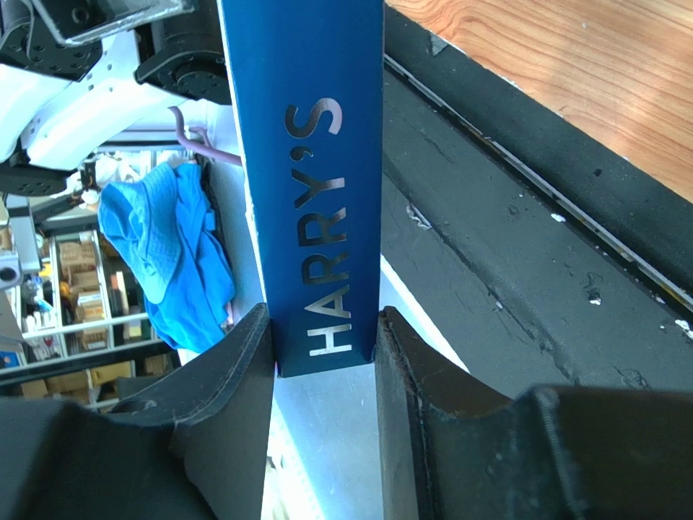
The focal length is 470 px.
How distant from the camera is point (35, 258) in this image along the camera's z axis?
76.0 cm

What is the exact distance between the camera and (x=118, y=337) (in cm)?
435.2

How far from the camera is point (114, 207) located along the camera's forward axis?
792mm

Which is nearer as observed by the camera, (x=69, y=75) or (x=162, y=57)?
(x=69, y=75)

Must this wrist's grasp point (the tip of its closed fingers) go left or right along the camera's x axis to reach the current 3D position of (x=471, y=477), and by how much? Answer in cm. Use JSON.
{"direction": "right", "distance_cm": 2.3}

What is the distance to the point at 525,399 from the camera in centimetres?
4.1

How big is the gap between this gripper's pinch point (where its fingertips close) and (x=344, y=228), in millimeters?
38

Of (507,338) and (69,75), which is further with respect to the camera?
(69,75)

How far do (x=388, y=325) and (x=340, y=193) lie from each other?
1.39 inches

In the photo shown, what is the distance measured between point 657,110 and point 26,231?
2.788 ft

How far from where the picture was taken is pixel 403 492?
0.267 ft

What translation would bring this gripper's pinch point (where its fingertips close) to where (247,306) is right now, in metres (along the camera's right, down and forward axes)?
(-0.142, 0.054, 0.550)

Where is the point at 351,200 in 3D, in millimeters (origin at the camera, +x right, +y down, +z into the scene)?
(1, -15, 118)

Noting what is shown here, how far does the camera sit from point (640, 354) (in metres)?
0.214

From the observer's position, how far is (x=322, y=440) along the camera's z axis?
1.718 ft

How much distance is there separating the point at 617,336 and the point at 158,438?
227 millimetres

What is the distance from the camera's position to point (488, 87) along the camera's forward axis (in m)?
0.285

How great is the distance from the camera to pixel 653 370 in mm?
210

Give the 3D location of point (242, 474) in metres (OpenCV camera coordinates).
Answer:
(-0.021, 0.044, 0.094)

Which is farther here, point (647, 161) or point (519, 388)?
point (519, 388)

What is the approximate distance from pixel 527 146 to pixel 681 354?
0.129 metres

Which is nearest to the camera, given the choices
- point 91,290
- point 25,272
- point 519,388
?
point 519,388

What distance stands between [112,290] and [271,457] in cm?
425.6

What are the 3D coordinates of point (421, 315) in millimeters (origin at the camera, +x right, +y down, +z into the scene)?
(53, 40, 339)

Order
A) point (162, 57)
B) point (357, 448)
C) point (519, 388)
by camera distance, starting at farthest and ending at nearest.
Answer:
point (357, 448)
point (162, 57)
point (519, 388)

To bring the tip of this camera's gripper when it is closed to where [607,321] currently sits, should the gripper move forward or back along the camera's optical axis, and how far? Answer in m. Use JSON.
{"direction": "forward", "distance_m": 0.076}

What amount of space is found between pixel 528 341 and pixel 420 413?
217 millimetres
